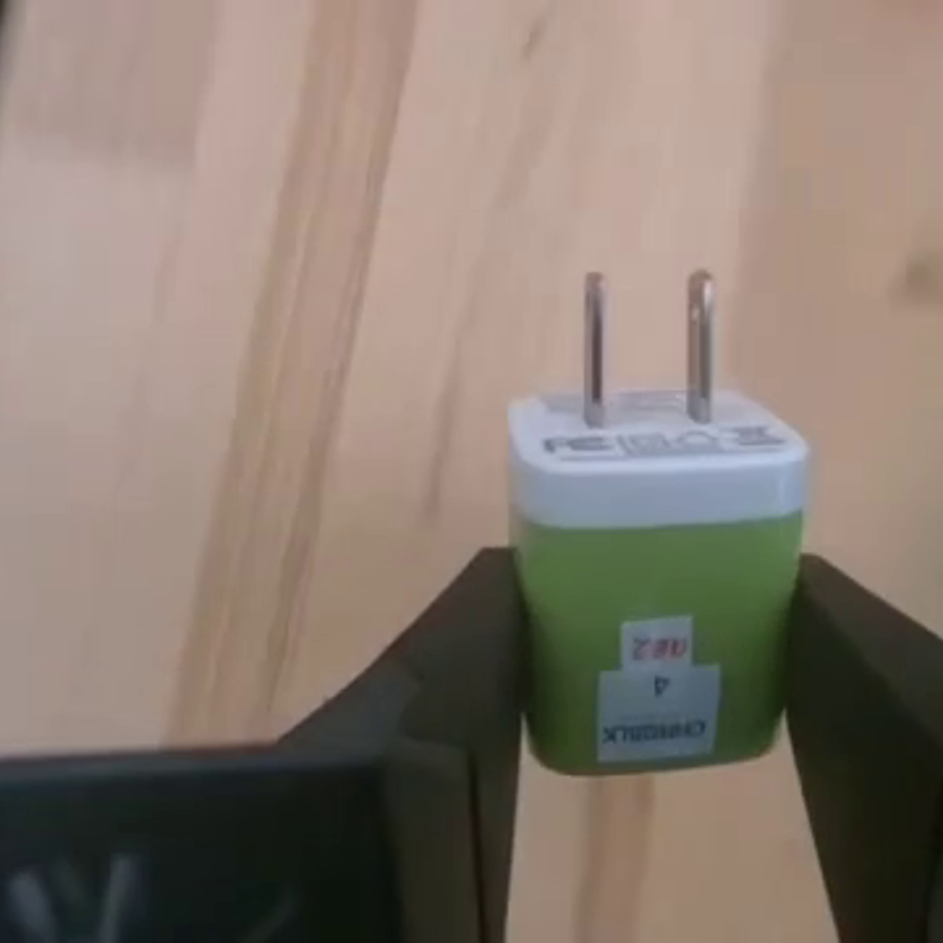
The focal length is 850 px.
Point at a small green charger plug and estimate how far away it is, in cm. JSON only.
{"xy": [661, 472], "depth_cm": 8.8}
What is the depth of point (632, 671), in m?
0.092
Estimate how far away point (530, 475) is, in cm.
8.8
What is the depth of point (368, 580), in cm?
20.2
